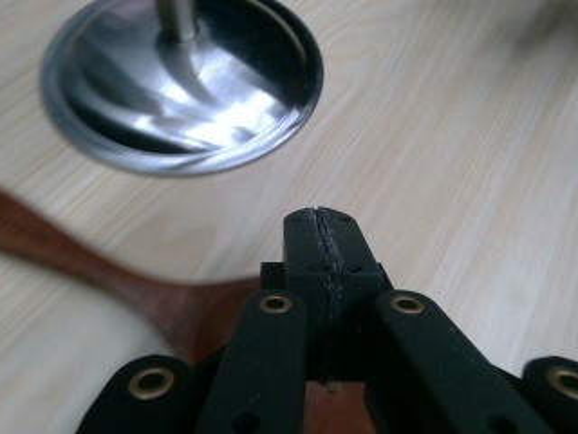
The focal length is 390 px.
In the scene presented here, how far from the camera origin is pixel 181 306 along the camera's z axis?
136 mm

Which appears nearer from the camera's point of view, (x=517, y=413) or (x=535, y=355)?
(x=517, y=413)

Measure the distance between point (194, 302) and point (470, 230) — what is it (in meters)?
0.124

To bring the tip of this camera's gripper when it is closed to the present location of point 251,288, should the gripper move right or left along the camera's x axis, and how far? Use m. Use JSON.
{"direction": "left", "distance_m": 0.021}

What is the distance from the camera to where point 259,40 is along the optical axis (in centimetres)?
21.7

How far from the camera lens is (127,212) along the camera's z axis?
168 millimetres

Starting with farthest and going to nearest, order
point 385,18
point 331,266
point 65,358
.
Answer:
1. point 385,18
2. point 65,358
3. point 331,266

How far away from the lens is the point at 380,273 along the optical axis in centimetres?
8.1

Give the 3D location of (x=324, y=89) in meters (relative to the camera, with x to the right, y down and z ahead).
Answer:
(0.019, -0.069, 0.211)

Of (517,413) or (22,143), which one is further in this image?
(22,143)

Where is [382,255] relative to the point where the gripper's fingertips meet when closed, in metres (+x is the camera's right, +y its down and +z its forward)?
(0.032, 0.009, 0.054)

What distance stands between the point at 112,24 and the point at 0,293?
15.1 cm

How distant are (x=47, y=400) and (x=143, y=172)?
0.096 meters

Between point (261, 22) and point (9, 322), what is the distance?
19.3 centimetres

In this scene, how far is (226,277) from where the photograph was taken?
158 mm

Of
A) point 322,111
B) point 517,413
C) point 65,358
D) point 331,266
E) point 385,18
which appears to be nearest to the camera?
point 517,413

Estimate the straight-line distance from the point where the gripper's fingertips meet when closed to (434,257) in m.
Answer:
0.079

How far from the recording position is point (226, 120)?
0.191m

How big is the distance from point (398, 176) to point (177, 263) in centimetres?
10.9

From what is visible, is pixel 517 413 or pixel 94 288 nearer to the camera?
pixel 517 413

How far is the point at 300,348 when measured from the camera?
6.2 cm

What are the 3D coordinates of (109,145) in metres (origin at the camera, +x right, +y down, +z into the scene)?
(-0.083, -0.033, 0.179)

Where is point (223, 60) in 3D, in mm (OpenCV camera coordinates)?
(-35, -83, 206)

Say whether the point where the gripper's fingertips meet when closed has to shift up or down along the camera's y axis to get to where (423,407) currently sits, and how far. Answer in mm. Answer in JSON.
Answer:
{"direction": "down", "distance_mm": 19}

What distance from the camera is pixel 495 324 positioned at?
0.519 ft

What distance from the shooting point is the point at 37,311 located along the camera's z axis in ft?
0.475

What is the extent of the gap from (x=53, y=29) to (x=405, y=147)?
205mm
